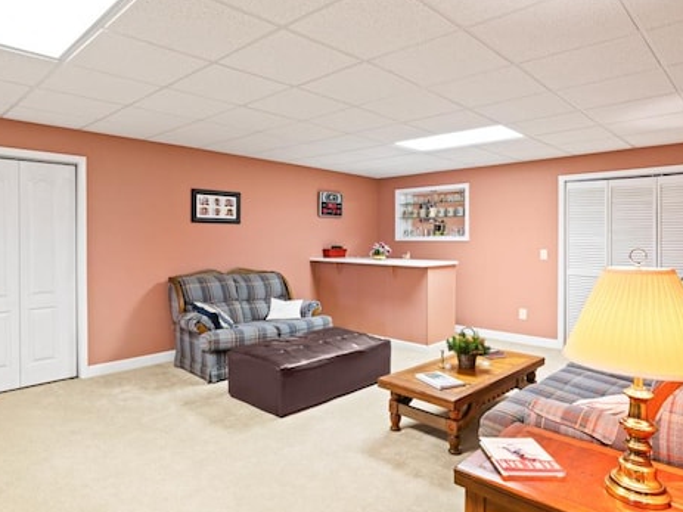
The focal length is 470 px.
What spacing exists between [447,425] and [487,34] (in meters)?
2.24

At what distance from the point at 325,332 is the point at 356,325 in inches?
77.1

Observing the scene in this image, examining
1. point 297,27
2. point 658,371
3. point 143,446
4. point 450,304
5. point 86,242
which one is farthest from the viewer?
point 450,304

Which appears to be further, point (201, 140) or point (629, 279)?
point (201, 140)

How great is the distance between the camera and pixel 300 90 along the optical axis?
3.23 meters

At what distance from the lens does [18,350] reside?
412cm

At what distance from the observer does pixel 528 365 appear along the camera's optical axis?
11.7ft

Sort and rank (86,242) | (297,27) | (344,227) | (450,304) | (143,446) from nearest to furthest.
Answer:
(297,27) → (143,446) → (86,242) → (450,304) → (344,227)

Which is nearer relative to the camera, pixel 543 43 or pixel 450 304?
pixel 543 43

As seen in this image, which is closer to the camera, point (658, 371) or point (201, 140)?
point (658, 371)

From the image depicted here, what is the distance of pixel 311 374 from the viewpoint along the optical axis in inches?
144

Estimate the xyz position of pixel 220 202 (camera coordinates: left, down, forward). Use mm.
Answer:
(1452, -638, 5534)

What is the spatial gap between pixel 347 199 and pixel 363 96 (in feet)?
12.7

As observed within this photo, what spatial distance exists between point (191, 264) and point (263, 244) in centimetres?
105

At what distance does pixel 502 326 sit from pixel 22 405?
5398 millimetres

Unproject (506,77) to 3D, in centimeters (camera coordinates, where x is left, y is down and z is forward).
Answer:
(-106, -115, 298)

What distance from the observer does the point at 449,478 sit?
2604 mm

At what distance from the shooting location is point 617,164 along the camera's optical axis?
5319mm

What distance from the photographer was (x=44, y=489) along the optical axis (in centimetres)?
247

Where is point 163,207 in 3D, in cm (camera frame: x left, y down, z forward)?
(194, -53, 501)

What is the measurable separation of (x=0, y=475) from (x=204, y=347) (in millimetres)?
1815

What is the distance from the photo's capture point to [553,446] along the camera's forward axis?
5.60 ft

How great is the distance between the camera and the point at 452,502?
237cm
